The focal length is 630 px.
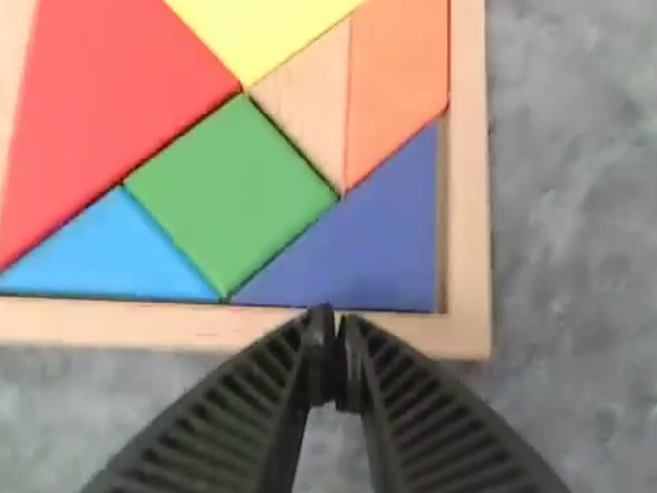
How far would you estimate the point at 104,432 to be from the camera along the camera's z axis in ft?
0.470

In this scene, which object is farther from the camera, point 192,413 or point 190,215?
point 190,215

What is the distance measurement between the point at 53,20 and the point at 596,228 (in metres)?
0.144

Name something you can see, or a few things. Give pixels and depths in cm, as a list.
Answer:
- orange parallelogram (400,59): 16.0 cm
- wood-coloured triangle (309,99): 15.8 cm
- red triangle (96,88): 15.0 cm
- dark blue triangle (367,238): 15.2 cm
- square wooden tray (468,170): 15.7 cm
- green square (231,190): 14.9 cm

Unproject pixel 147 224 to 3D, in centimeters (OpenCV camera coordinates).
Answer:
(-4.1, -0.5, 14.6)

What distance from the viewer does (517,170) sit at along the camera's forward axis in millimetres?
164

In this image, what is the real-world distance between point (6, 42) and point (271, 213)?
0.242 ft

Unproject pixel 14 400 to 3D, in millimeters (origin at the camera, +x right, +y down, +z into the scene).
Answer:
(-68, 33, 143)

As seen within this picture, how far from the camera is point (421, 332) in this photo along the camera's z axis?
0.481 ft

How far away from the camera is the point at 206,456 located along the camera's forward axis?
90 mm

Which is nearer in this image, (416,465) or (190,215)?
(416,465)

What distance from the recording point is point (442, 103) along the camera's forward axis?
6.26 inches

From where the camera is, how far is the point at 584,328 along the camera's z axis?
156 mm

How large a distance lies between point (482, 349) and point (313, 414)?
0.137 feet

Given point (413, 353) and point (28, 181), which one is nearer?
point (413, 353)

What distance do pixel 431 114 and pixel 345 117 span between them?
0.88 inches

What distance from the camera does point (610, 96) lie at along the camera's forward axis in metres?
0.170

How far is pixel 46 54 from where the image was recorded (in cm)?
15.1
